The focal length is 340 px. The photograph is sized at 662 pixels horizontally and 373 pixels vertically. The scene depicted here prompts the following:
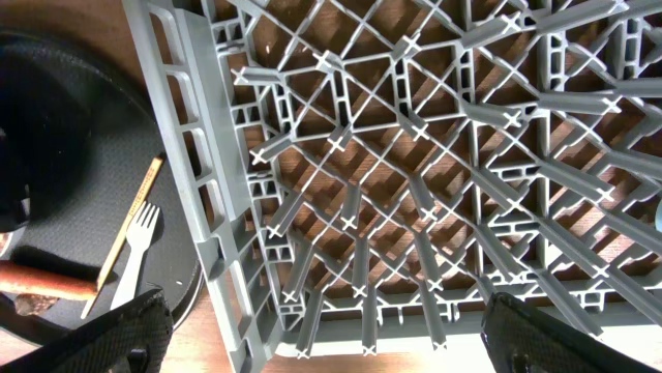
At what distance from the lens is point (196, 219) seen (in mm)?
236

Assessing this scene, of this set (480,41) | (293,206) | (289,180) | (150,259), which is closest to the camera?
(480,41)

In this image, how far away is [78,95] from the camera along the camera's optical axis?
0.326m

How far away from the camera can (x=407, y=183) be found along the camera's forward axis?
1.011 feet

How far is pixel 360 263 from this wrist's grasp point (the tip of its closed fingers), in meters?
0.185

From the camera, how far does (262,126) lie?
29.5 centimetres

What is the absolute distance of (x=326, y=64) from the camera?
0.726 feet

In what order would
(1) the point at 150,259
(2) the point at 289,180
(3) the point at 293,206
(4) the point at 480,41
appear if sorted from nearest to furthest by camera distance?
(4) the point at 480,41 < (3) the point at 293,206 < (2) the point at 289,180 < (1) the point at 150,259

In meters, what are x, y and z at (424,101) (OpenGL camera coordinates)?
(0.078, 0.069, -0.272)

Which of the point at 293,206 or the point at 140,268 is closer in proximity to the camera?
the point at 293,206

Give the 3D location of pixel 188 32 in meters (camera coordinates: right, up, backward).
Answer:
(-0.102, 0.112, -0.245)

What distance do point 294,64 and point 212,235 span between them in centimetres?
15.5

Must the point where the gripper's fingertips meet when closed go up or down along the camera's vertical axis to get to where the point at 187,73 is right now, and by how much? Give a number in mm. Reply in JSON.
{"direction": "up", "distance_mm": 116}

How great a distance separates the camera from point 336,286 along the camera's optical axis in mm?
345

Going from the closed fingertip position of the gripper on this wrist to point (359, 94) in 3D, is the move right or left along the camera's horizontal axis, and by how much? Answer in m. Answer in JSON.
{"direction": "right", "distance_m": 0.027}

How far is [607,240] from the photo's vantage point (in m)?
0.300

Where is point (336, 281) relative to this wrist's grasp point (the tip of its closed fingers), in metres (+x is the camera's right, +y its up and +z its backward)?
(0.009, -0.063, -0.249)

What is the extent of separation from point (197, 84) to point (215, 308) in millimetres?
169

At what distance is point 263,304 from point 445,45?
275 mm

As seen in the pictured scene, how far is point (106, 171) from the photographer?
34.6cm

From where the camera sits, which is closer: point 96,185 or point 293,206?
point 293,206

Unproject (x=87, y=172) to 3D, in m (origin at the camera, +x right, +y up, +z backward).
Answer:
(-0.253, 0.014, -0.350)

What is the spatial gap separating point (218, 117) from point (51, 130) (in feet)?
0.675

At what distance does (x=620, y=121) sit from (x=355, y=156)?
0.710 feet

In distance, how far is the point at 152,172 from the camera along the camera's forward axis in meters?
0.334

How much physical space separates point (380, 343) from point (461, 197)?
161 millimetres
